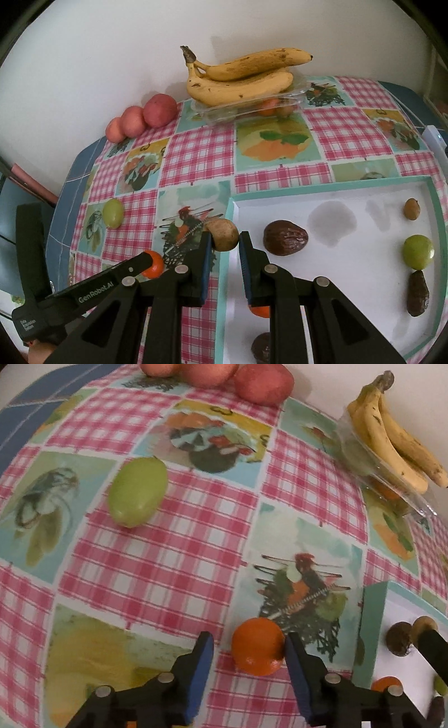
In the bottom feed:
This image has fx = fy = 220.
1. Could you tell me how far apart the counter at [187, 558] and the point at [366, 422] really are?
22.8 cm
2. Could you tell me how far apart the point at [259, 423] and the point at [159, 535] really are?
17.9 cm
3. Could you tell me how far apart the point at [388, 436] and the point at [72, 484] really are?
34.5 cm
